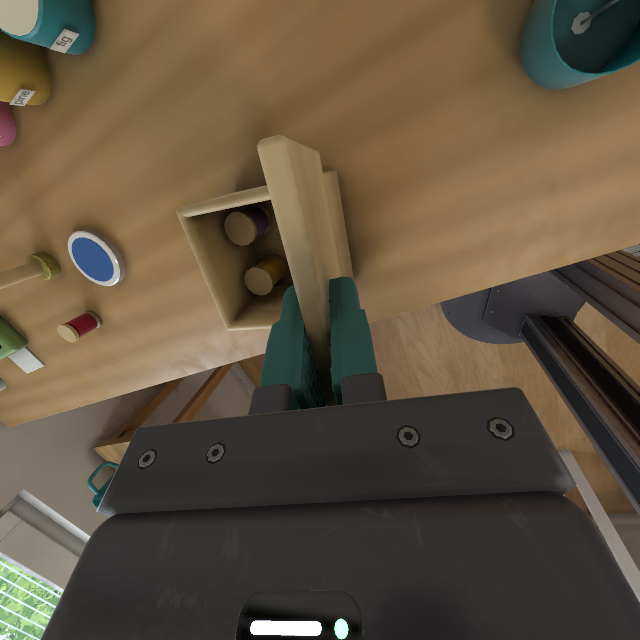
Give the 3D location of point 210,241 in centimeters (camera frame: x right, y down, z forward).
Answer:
(-10.2, -7.3, 26.2)

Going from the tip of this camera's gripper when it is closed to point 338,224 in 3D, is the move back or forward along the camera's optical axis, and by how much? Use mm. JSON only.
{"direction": "forward", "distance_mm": 141}

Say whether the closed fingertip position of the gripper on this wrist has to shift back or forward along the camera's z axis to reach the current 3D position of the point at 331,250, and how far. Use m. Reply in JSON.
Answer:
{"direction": "forward", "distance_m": 0.032}

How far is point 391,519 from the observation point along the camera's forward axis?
0.160ft

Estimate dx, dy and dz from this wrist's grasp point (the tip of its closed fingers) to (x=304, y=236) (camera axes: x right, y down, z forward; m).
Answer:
(-0.008, -0.021, -0.050)

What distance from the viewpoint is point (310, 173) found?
11.4 cm

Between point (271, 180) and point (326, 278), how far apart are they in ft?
0.15

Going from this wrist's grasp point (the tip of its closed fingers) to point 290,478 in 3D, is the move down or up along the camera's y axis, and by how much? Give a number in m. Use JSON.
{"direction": "down", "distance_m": 0.035}

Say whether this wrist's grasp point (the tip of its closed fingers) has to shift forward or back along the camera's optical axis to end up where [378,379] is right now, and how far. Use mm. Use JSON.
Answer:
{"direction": "back", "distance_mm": 55}

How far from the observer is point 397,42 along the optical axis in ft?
0.74

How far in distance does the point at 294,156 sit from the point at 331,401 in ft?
0.28

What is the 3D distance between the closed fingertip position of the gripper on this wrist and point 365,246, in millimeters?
202

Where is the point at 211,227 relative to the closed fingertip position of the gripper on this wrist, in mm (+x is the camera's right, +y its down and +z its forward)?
(-105, -83, 134)

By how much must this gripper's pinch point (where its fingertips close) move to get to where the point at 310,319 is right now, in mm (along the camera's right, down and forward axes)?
(-6, 3, -37)

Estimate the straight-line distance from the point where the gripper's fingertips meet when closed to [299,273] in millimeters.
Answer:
47

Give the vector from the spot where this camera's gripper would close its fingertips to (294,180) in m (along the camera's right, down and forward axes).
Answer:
(-0.010, -0.034, -0.056)

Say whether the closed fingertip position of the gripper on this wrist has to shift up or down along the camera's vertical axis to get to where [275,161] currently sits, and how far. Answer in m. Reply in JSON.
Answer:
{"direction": "up", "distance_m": 0.037}

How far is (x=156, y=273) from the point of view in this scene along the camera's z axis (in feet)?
1.30

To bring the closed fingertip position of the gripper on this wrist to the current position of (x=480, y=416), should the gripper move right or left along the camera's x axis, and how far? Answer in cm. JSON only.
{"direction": "right", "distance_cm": 3.0}

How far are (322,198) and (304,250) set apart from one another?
86 mm
